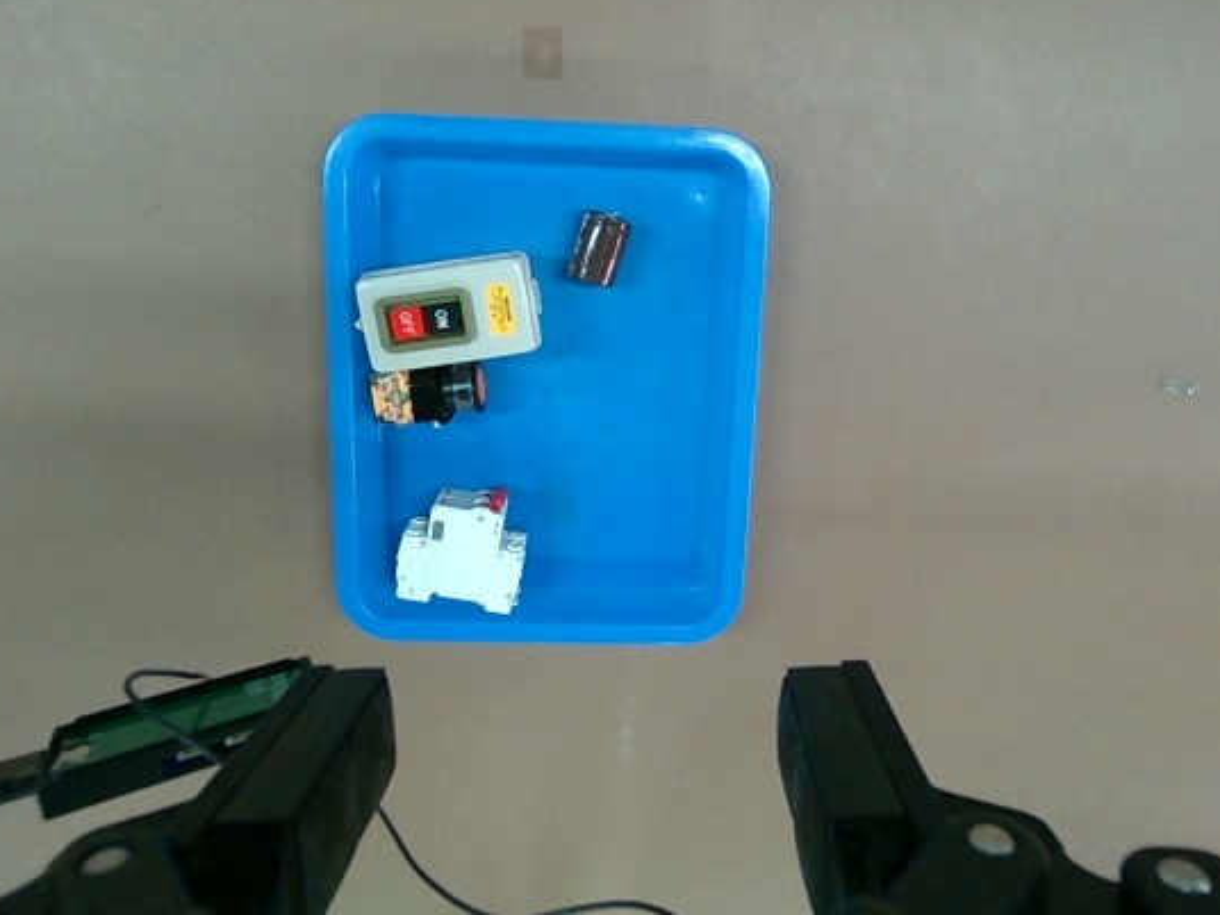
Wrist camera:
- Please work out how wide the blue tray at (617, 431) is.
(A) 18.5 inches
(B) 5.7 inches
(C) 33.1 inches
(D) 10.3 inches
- (D)
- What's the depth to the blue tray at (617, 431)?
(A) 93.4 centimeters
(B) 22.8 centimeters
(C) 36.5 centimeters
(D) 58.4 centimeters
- (D)
